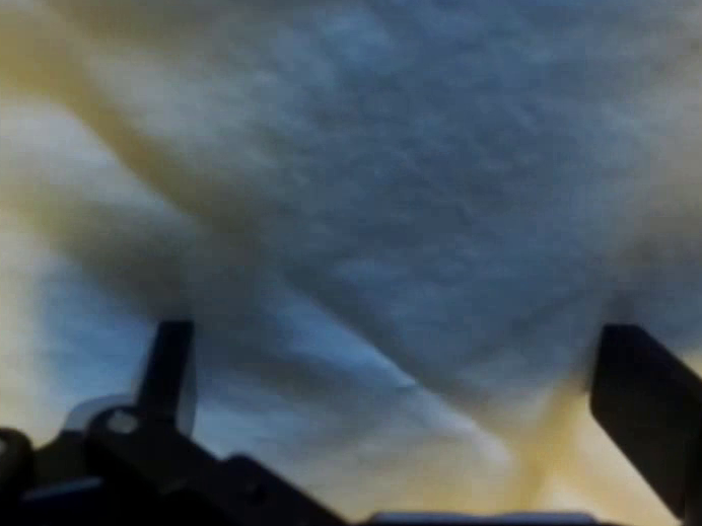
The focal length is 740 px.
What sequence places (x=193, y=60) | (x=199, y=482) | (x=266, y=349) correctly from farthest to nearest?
(x=266, y=349)
(x=193, y=60)
(x=199, y=482)

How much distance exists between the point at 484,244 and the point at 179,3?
0.07 m

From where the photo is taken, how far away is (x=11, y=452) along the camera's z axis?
0.10 meters

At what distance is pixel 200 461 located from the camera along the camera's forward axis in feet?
0.32

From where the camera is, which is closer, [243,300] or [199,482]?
[199,482]

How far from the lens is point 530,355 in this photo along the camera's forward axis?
16.3cm

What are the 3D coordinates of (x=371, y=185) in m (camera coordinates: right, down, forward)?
(0.004, -0.015, 0.145)

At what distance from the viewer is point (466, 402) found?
0.17 m

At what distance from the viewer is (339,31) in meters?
0.13

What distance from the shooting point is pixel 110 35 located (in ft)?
0.43

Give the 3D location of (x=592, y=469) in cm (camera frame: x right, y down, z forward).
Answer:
(5.4, 4.7, 17.6)

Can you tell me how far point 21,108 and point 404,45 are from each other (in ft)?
0.23

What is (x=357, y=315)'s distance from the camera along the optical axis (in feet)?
0.51

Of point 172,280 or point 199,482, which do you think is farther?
point 172,280

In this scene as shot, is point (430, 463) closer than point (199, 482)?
No

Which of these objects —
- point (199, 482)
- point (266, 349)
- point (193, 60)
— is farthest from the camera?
point (266, 349)

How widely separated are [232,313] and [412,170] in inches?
1.83

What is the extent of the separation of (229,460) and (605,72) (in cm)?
9.5

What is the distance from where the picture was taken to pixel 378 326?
158mm

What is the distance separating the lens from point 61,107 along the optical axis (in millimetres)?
134

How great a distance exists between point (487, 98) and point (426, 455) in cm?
7.9

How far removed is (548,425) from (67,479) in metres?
0.11

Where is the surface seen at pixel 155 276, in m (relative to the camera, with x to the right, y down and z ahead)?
(-0.040, 0.003, 0.149)
